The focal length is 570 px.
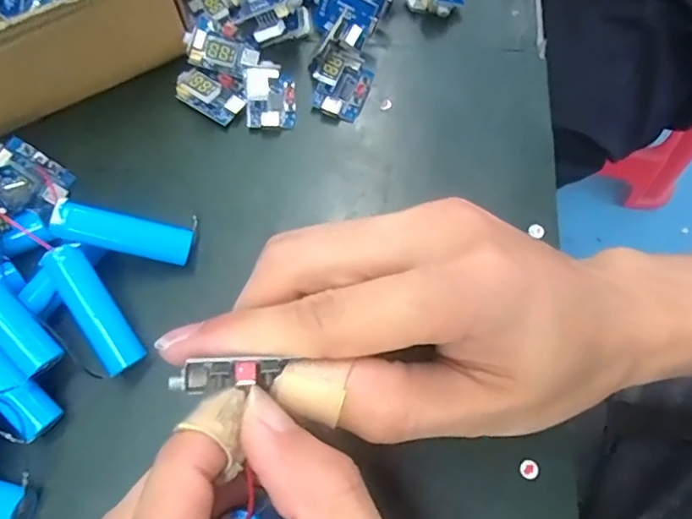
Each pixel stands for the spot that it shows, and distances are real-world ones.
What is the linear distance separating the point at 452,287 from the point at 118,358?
0.427 ft

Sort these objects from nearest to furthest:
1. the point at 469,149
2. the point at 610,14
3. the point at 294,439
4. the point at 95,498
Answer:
the point at 294,439
the point at 95,498
the point at 469,149
the point at 610,14

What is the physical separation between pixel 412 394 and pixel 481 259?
0.124ft

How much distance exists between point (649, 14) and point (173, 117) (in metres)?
0.387

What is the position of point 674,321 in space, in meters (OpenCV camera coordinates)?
(0.106, 0.020, 0.183)

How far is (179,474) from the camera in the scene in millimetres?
119

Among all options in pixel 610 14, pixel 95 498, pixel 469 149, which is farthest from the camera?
pixel 610 14

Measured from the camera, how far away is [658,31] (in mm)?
442

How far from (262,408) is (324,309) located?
2.8cm

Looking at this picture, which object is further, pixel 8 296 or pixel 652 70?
pixel 652 70

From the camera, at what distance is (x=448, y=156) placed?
0.253 metres

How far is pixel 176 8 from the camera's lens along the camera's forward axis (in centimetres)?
24.5

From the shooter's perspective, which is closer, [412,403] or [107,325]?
[412,403]

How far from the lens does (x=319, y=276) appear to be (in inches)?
5.82

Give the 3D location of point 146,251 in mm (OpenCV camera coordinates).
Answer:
(-77, -3, 221)

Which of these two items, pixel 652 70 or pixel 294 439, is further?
pixel 652 70

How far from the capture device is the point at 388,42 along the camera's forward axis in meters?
0.274

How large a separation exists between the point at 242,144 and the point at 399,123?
2.81 inches

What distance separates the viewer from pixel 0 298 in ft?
0.663

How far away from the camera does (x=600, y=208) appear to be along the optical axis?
1.070 metres

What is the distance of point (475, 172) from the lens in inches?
9.80

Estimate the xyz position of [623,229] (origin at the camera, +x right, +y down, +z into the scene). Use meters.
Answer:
(0.516, -0.056, 1.056)

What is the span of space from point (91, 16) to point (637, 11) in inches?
16.05
